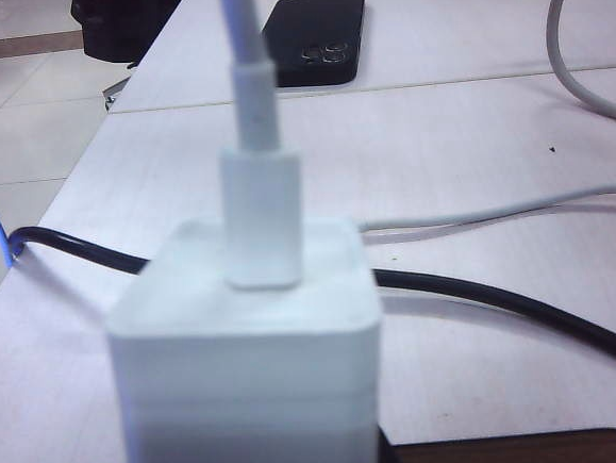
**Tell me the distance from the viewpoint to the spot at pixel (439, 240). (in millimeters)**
Depth: 225 millimeters.

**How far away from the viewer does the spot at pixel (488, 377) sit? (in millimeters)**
Roughly 173 millimeters from the viewpoint.

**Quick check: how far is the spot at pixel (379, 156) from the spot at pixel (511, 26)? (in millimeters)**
My estimate is 203 millimeters.

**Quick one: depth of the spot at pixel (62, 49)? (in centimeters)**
257.9 centimeters, roughly.

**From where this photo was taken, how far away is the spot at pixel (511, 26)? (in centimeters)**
About 38.7 centimeters.

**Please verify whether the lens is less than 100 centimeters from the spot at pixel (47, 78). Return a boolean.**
False

